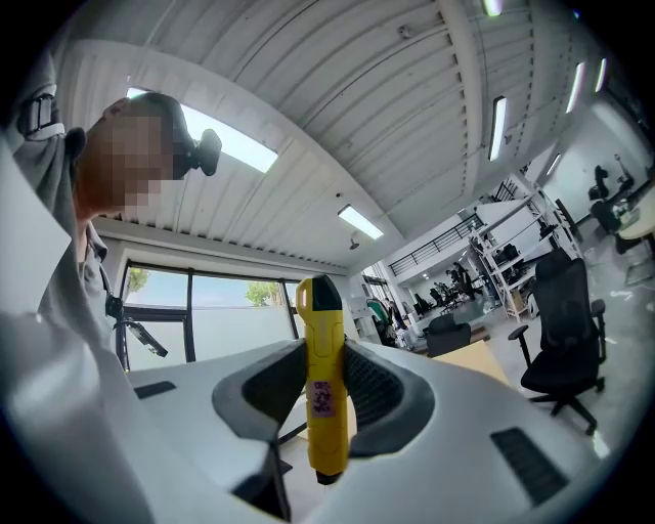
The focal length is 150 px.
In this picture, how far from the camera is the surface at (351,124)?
3.8 feet
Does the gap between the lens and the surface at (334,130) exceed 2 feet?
Yes
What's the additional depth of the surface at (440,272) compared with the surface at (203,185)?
11.8 feet
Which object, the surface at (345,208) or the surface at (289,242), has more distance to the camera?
The surface at (289,242)
